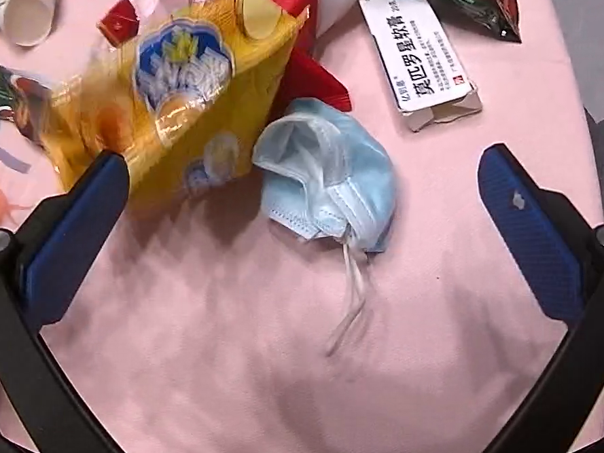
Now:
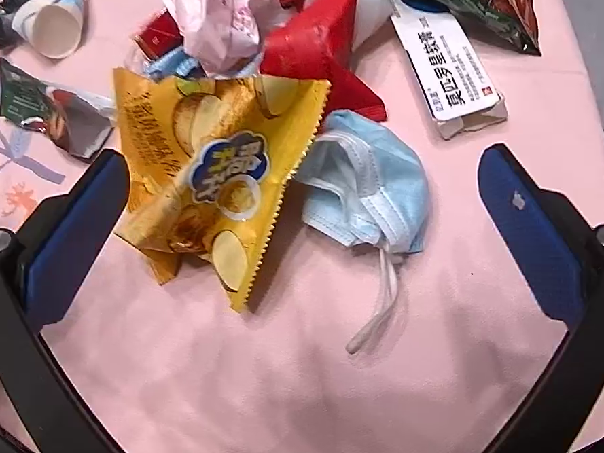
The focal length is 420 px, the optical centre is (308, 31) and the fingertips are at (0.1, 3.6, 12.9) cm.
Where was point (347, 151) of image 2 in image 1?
[316, 134]
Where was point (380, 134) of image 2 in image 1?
[346, 124]
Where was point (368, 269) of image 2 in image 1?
[334, 266]
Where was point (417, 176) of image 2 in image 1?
[385, 169]
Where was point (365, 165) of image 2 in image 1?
[334, 152]
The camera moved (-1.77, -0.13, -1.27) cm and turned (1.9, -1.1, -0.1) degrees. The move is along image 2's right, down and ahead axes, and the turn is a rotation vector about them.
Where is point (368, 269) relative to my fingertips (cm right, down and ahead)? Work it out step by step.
In image 1: (334, 266)
Lens distortion: too large to triangulate
Estimated depth ≈ 18.0 cm
Right of the camera ≈ 3.0 cm
Down from the camera ≈ 11.7 cm
From the fingertips = (right, down, depth) − fingertips = (3.0, 11.7, 18.0) − (0.1, 3.6, 12.9) = (2.9, 8.1, 5.1) cm
Between the fingers? no
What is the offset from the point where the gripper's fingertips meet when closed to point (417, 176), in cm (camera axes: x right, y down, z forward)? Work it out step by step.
In image 1: (385, 169)
Lens distortion: too large to triangulate
Estimated depth ≈ 18.5 cm
Right of the camera ≈ 5.2 cm
Down from the camera ≈ 6.9 cm
From the fingertips = (right, down, depth) − fingertips = (5.2, 6.9, 18.5) − (0.1, 3.6, 12.9) = (5.1, 3.3, 5.6) cm
Between the fingers? no
